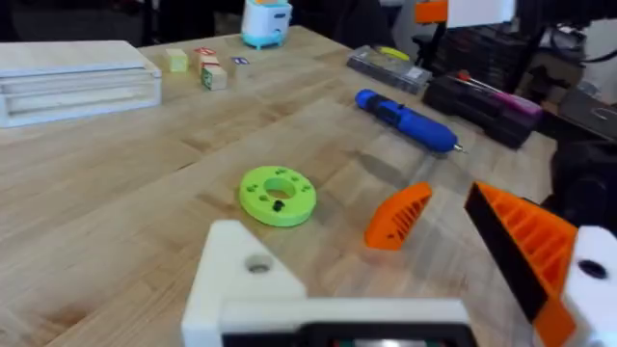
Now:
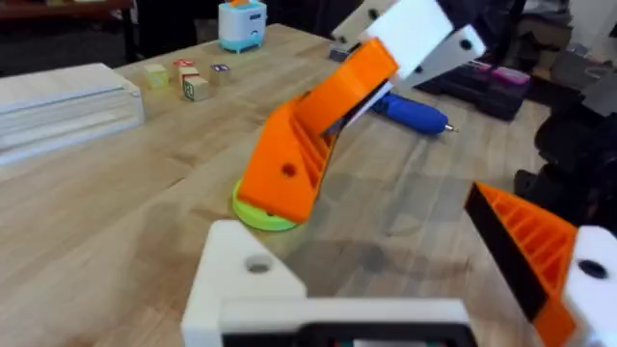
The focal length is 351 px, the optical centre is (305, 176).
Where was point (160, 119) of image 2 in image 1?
[175, 102]
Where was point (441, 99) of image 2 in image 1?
[452, 120]
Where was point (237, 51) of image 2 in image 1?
[257, 47]
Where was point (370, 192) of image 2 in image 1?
[375, 200]
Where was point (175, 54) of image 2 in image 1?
[196, 42]
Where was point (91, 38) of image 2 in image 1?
[109, 17]
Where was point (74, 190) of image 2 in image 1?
[84, 161]
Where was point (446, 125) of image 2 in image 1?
[455, 145]
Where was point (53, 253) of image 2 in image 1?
[57, 219]
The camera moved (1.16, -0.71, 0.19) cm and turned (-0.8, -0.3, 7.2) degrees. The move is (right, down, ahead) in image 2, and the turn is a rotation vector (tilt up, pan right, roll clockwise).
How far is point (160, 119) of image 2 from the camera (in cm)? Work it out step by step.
Match in image 1: (175, 102)
Lens distortion: small
Without the rotation = (175, 102) rotated by (0.8, 0.3, -7.2) degrees = (168, 114)
Disparity in x = 168 − 160 = 8 px, too small to triangulate
Depth by eye ≈ 53.0 cm
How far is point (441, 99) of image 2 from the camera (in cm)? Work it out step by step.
Match in image 1: (452, 120)
Lens distortion: small
Without the rotation = (452, 120) rotated by (0.8, 0.3, -7.2) degrees = (446, 97)
Disparity in x = 446 − 441 = 5 px, too small to triangulate
Depth by eye ≈ 75.7 cm
